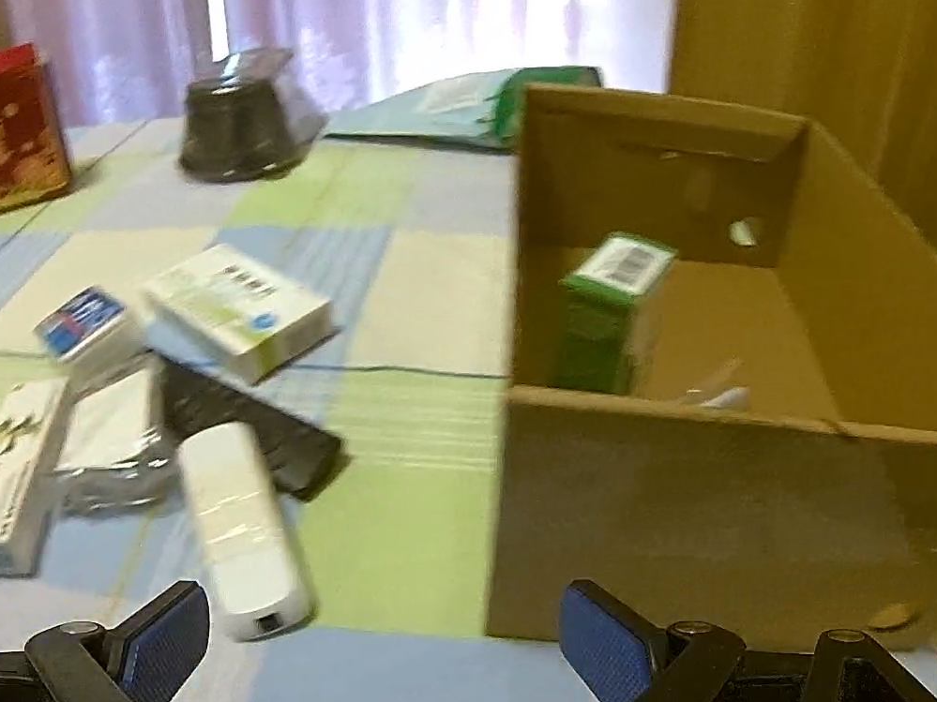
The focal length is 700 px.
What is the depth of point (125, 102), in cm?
155.7
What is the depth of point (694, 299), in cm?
44.9
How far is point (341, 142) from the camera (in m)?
0.676
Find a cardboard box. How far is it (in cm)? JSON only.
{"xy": [892, 448], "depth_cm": 17.1}
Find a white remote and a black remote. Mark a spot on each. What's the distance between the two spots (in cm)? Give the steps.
White remote: pixel (256, 588), depth ≈ 28.3 cm
Black remote: pixel (297, 448), depth ≈ 34.8 cm
Gap across the image ≈ 5.7 cm
Depth gap = 34.8 - 28.3 = 6.5 cm
Total distance = sqrt(gap across the image^2 + depth gap^2) = sqrt(5.7^2 + 6.5^2) = 8.6 cm
